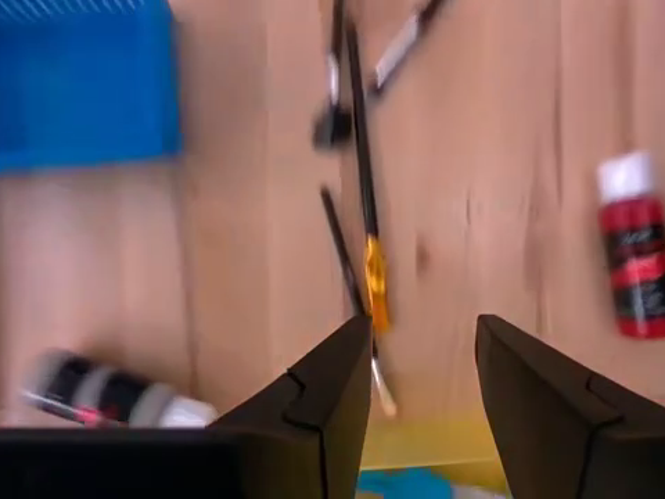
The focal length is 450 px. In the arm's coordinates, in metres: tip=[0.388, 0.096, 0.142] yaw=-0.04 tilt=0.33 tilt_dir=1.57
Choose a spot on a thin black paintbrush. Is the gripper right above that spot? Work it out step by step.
Thin black paintbrush: pixel (388, 404)
Spot straight below the gripper: (408, 281)
Gap right in the image ≈ -0.012 m
Gap up in the image ≈ -0.073 m
Image right, in the arm's axes = (cos(yaw), sin(yaw)) = (cos(-0.04), sin(-0.04)) = (0.999, -0.040)
Image up, in the arm's axes = (-sin(yaw), cos(yaw)) = (0.040, 0.999)
Move = gap right × image right + gap up × image up = -0.012 × (0.999, -0.040) + (-0.073) × (0.040, 0.999) = (-0.015, -0.072) m
New position = tip + move = (0.388, 0.096) + (-0.015, -0.072) = (0.373, 0.024) m
Length of the move = √((-0.015)² + (-0.072)²) = 0.074 m
Lined up (within 0.02 m)? 0.074 ≥ 0.02, so no
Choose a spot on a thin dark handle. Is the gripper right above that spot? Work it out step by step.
Thin dark handle: pixel (360, 119)
Spot straight below the gripper: (408, 281)
Gap right in the image ≈ -0.028 m
Gap up in the image ≈ 0.096 m
Image right, in the arm's axes = (cos(yaw), sin(yaw)) = (cos(-0.04), sin(-0.04)) = (0.999, -0.040)
Image up, in the arm's axes = (-sin(yaw), cos(yaw)) = (0.040, 0.999)
Move = gap right × image right + gap up × image up = -0.028 × (0.999, -0.040) + 0.096 × (0.040, 0.999) = (-0.024, 0.097) m
New position = tip + move = (0.388, 0.096) + (-0.024, 0.097) = (0.364, 0.193) m
Length of the move = √((-0.024)² + 0.097²) = 0.100 m
Lined up (within 0.02 m)? 0.100 ≥ 0.02, so no
